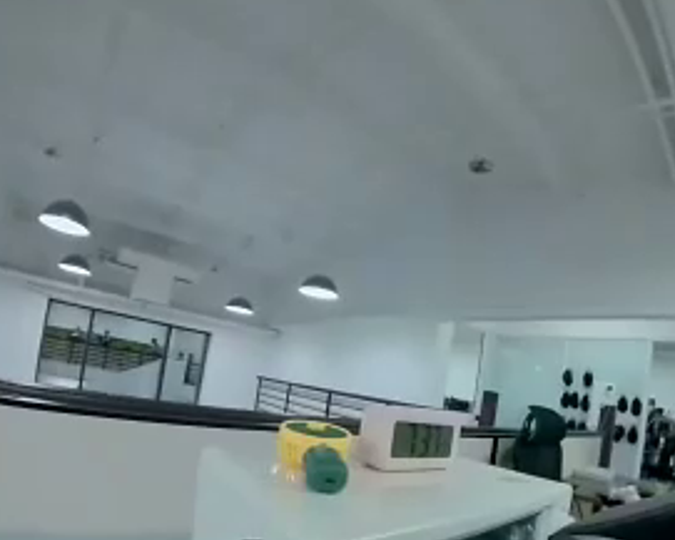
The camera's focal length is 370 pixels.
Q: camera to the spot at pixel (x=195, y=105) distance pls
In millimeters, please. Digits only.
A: 3722
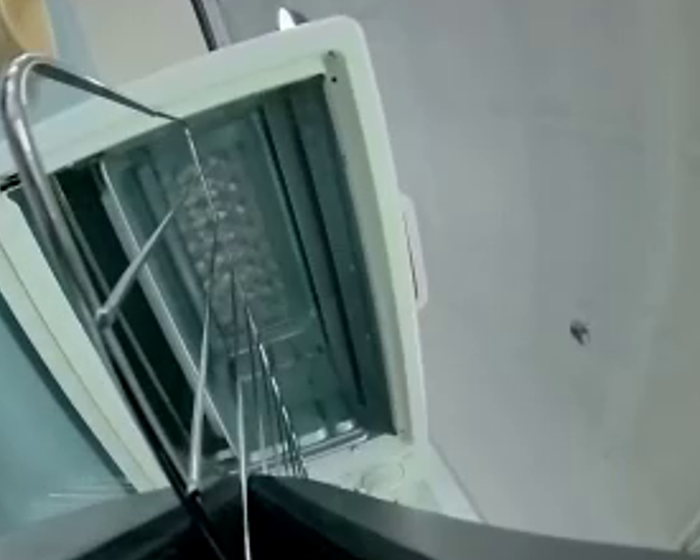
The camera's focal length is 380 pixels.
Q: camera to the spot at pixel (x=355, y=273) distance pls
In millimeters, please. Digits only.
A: 316
